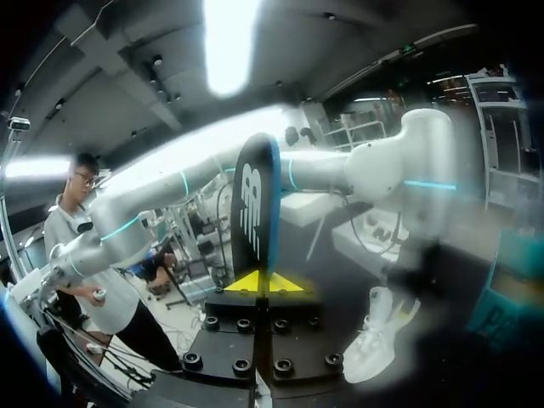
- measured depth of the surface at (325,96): 14 ft
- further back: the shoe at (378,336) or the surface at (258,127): The surface at (258,127)
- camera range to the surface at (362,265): 2 ft
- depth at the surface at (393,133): 8 ft
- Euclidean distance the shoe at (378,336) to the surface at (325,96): 17 ft
